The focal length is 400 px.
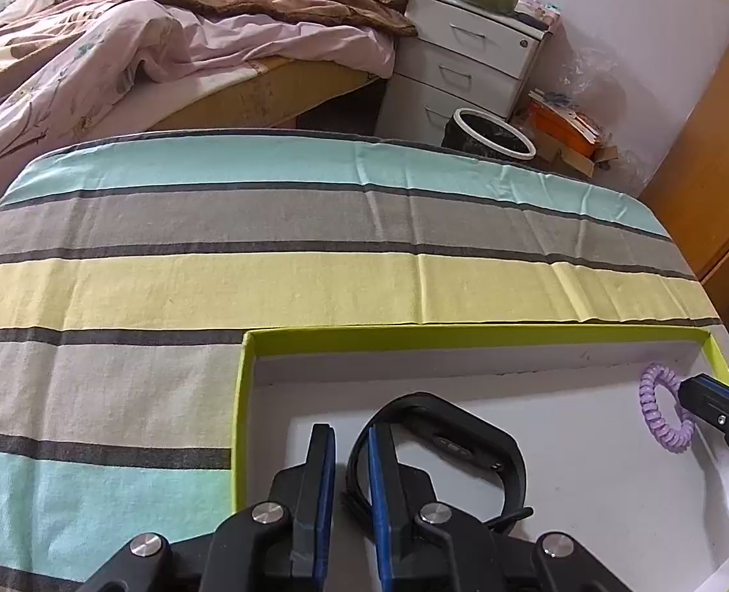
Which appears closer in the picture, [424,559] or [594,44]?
[424,559]

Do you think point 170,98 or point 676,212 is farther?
point 676,212

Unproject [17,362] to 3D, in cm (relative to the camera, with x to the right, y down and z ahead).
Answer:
(-14.9, 2.4, 12.0)

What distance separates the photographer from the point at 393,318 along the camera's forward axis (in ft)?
0.59

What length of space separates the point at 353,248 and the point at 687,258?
1.03 m

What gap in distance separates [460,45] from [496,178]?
94.4 centimetres

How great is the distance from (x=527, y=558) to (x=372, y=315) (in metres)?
0.13

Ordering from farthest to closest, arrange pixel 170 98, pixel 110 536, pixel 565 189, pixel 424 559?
pixel 170 98 → pixel 565 189 → pixel 110 536 → pixel 424 559

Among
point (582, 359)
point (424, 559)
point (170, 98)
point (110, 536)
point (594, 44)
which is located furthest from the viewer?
point (594, 44)

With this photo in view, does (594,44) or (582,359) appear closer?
(582,359)

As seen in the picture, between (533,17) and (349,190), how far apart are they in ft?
3.70

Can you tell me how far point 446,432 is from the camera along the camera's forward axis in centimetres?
13.5

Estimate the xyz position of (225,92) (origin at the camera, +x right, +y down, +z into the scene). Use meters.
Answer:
(-0.252, -0.384, 0.639)

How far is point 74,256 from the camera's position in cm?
16.3

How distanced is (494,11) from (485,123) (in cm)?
35.4

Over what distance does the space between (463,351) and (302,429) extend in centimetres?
6.8

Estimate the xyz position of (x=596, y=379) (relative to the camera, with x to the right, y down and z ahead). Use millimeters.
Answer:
(121, 41, 179)

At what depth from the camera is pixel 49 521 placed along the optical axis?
8.8 cm

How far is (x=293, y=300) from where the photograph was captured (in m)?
0.17

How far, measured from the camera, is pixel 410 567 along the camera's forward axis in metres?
0.06

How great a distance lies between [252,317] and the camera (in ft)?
0.54

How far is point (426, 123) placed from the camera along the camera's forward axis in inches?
46.57

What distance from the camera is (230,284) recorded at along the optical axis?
173 mm
